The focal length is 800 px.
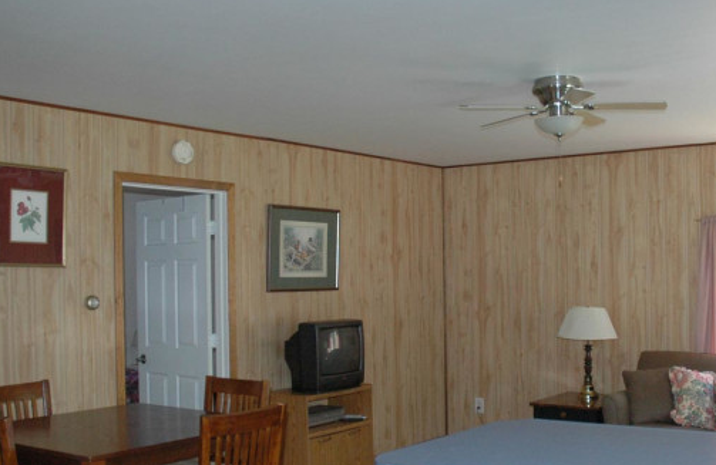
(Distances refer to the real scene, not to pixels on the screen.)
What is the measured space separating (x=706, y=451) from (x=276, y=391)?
13.2 ft

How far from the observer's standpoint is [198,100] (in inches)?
168

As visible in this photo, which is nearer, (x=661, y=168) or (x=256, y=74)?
(x=256, y=74)

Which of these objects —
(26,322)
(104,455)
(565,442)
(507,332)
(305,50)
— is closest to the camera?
(565,442)

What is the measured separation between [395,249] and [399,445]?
155 cm

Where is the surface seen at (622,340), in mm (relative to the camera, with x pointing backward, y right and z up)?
(-5852, 1995, -814)

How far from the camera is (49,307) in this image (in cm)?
435

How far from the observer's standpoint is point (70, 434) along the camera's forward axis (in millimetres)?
3179

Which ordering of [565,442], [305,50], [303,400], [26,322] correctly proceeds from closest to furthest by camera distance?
[565,442], [305,50], [26,322], [303,400]

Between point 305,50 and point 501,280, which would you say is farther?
point 501,280

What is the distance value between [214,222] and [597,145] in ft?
8.95

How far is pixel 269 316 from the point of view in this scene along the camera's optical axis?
5.42 m

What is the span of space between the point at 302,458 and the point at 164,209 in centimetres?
186

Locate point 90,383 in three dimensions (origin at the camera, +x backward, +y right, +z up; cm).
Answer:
(-447, -144, -82)

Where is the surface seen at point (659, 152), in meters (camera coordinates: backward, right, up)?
(-5.75, 2.22, 0.59)

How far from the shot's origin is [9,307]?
13.8 feet

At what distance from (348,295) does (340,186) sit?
801mm

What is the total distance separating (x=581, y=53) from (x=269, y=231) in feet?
8.85

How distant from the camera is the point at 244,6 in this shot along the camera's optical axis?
281cm

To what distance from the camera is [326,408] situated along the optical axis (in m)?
5.41

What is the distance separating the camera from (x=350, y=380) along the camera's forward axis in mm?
5427

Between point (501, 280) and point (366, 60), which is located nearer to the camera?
point (366, 60)

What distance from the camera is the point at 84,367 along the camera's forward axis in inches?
175
